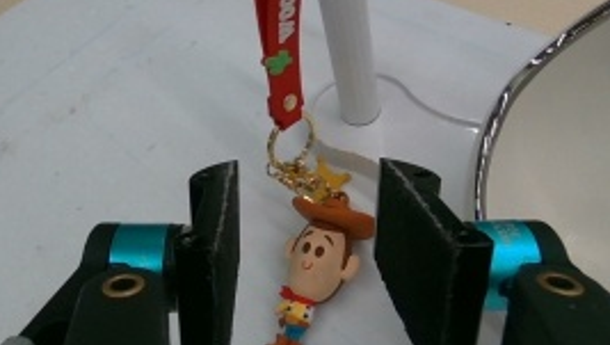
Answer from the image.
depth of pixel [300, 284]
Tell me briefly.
The camera sees pixel [300, 284] at a depth of 21.1 cm.
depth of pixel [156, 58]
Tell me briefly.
The camera sees pixel [156, 58] at a depth of 35.6 cm.
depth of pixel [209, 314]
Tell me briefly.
The camera sees pixel [209, 314] at a depth of 7.5 cm.
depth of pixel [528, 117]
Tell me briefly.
The camera sees pixel [528, 117] at a depth of 17.2 cm.
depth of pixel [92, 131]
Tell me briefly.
The camera sees pixel [92, 131] at a depth of 32.2 cm.
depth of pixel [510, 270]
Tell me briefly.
The camera sees pixel [510, 270] at a depth of 8.0 cm.
